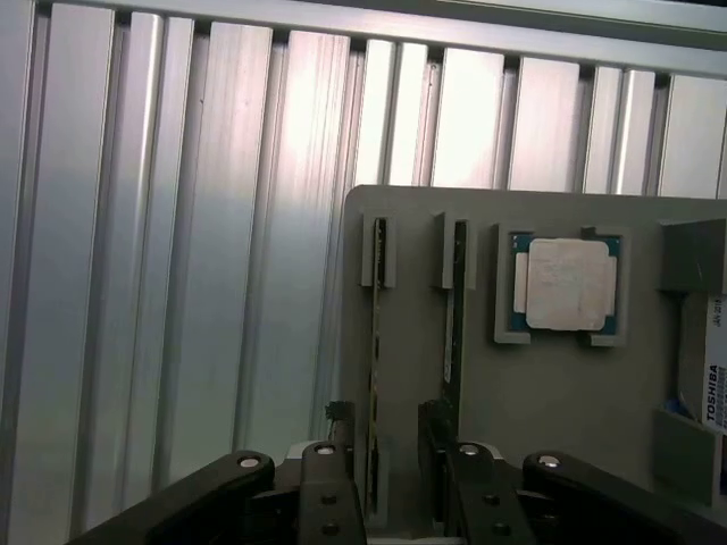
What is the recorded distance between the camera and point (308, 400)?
0.744 feet

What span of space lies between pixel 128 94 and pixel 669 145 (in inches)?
11.03

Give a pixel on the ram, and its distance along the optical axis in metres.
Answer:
[375, 330], 0.207 metres

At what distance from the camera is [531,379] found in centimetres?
22.4

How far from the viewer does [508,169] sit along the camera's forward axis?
0.753 ft

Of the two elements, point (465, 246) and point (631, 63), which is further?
point (631, 63)

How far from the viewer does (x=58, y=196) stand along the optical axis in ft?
0.735

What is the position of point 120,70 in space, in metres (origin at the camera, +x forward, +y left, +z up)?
(0.225, 0.123, 0.105)

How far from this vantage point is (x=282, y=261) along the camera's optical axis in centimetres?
22.7

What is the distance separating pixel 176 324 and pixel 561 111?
22.6 centimetres

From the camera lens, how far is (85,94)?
0.224 m

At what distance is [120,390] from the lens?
0.226 metres

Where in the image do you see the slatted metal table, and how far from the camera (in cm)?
(170, 295), 22.6 cm

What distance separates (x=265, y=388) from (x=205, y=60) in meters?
0.170

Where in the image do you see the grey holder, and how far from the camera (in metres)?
(535,420), 0.224 metres

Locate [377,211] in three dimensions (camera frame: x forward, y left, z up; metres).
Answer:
(0.201, -0.007, 0.030)

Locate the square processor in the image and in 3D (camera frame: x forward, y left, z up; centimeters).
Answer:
[565,284], at (21.0, -9.6, -0.3)

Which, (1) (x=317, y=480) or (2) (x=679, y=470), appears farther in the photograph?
(2) (x=679, y=470)

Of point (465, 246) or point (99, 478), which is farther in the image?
point (99, 478)

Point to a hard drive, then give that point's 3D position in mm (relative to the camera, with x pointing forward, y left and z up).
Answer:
(709, 380), at (199, -156, -46)

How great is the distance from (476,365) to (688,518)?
14.4 cm

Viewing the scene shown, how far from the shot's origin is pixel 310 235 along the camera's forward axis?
0.744ft
